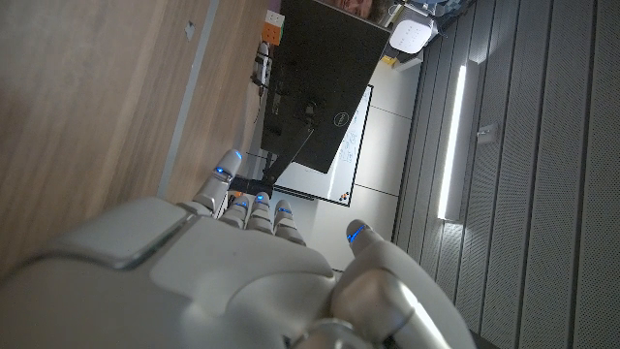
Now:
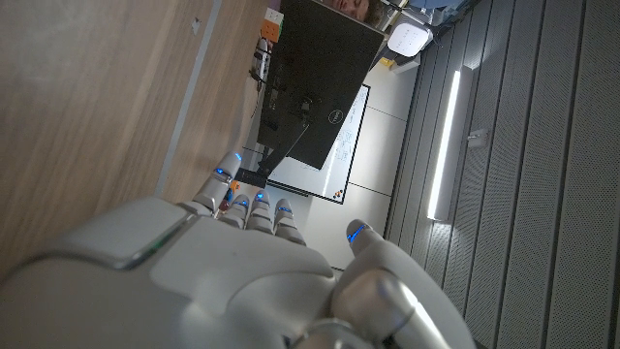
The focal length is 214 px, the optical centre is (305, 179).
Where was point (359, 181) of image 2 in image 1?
[365, 182]
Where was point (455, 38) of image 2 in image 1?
[459, 32]
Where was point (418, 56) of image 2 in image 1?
[420, 53]
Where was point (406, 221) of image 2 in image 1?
[415, 222]
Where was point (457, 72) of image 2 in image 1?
[463, 66]
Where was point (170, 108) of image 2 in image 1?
[164, 124]
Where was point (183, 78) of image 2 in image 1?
[177, 89]
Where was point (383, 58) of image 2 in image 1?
[385, 56]
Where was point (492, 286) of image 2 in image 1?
[510, 288]
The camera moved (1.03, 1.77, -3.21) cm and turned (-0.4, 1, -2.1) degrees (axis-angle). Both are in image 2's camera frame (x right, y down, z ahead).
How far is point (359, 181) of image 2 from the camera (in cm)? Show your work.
In image 1: (365, 182)
Lens distortion: small
Without the rotation = (365, 182) rotated by (0.4, -1, 2.1) degrees = (361, 183)
Disparity in x = 361 − 359 = 2 px, too small to triangulate
Estimated depth ≈ 233.3 cm
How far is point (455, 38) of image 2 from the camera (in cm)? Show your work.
In image 1: (459, 32)
Lens distortion: small, but non-square pixels can throw off triangulation
Estimated depth ≈ 205.0 cm
